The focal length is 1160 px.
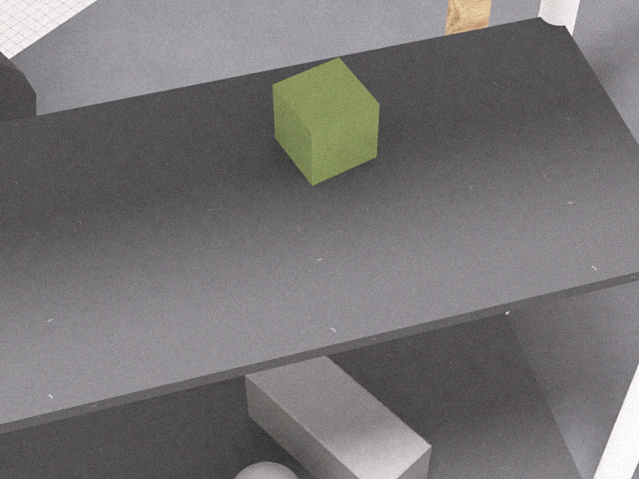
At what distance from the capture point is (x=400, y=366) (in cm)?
71.7

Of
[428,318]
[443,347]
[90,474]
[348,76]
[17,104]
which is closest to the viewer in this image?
[428,318]

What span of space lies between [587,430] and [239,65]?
38.6 centimetres

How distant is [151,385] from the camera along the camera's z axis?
43.3cm

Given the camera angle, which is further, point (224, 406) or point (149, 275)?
point (224, 406)

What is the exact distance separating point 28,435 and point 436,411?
0.243 m

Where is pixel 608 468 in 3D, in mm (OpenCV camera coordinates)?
(150, 119, 603)

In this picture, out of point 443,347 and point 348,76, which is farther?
point 443,347

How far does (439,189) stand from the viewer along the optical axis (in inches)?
19.35

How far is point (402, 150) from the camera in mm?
505

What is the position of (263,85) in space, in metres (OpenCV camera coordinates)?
(-0.026, -0.070, 0.530)

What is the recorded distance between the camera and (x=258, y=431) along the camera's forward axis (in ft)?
2.260

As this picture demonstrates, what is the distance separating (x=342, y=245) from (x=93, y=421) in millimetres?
284

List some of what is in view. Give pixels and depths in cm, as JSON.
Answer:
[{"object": "cube", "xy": [326, 120], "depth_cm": 47.2}]

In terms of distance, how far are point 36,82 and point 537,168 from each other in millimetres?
499

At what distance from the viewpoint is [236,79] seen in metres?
0.533

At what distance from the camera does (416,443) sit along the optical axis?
2.062ft

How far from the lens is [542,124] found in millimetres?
515
